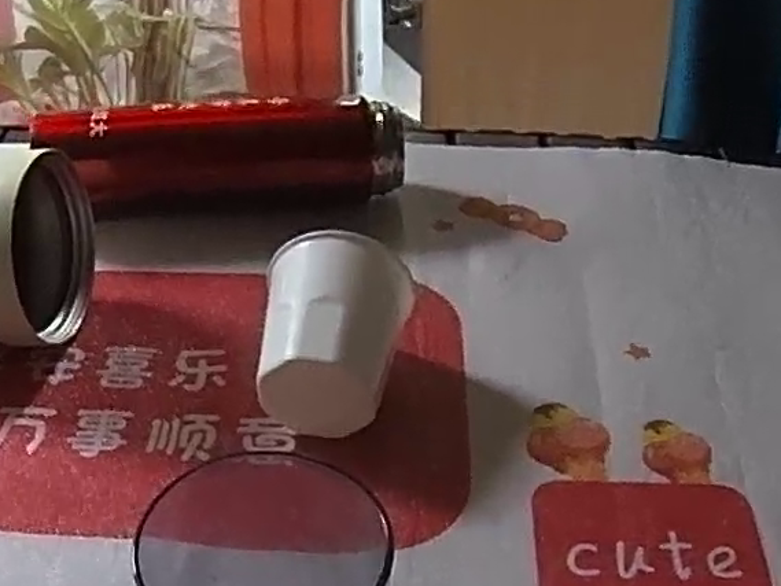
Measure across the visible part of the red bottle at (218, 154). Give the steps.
Actual span ≈ 5.5 cm
Endpoints: (215, 102), (221, 205)
Apparent span = √((221 − 215)² + (205 − 102)²) = 103 px
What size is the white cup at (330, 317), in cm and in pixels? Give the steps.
Actual span ≈ 8.4 cm
Endpoints: (294, 428), (358, 233)
Apparent span = √((358 − 294)² + (428 − 233)²) = 205 px
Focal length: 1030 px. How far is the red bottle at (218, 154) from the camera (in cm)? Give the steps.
Distance from the camera = focal length × actual span ÷ apparent span = 1030 × 5.5 ÷ 103 = 55.0 cm
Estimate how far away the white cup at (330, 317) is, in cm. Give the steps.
Distance from the camera = focal length × actual span ÷ apparent span = 1030 × 8.4 ÷ 205 = 42.2 cm
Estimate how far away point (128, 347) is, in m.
0.468
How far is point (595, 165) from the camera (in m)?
0.582
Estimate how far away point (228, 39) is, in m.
0.977
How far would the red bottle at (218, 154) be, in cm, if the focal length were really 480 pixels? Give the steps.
Distance from the camera = focal length × actual span ÷ apparent span = 480 × 5.5 ÷ 103 = 25.6 cm
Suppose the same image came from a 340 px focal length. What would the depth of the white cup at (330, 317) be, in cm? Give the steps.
Distance from the camera = focal length × actual span ÷ apparent span = 340 × 8.4 ÷ 205 = 13.9 cm
